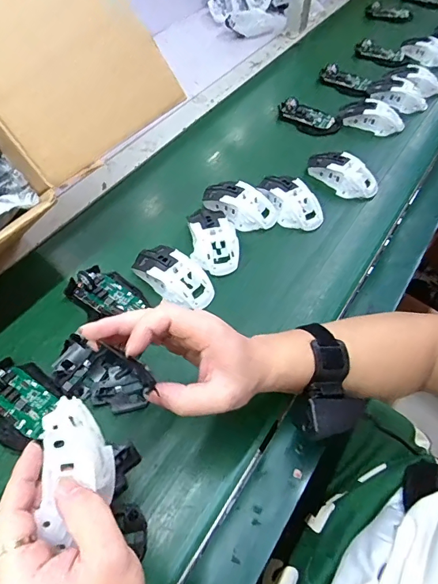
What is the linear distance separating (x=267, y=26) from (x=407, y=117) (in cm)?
42.4

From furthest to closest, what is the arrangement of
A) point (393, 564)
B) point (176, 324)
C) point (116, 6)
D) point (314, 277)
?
1. point (314, 277)
2. point (116, 6)
3. point (393, 564)
4. point (176, 324)

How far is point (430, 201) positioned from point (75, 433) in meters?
0.59

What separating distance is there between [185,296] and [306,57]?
0.75 m

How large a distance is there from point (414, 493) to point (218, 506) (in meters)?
0.24

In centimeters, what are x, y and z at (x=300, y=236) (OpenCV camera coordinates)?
(11.5, -7.7, 58.4)

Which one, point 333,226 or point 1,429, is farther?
point 333,226

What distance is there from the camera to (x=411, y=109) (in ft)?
2.53

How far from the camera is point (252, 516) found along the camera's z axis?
1.256ft

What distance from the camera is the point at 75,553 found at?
0.25 m

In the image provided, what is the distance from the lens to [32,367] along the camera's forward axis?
0.46m

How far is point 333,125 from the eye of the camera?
73.7cm

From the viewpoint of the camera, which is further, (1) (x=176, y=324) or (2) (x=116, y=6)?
(2) (x=116, y=6)

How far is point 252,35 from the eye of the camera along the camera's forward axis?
94.7 cm

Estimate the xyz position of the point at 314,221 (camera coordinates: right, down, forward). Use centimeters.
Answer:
(13.6, -10.0, 59.1)

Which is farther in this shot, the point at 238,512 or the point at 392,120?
the point at 392,120

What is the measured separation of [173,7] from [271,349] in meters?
1.25

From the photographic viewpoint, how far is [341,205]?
0.62 m

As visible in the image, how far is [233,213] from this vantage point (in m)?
0.60

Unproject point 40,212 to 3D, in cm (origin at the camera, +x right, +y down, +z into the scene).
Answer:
(-18.6, -8.2, 43.2)

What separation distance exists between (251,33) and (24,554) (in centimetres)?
104.3

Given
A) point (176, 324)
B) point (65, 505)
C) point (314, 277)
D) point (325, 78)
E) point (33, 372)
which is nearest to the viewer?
point (65, 505)

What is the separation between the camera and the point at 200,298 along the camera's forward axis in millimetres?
518
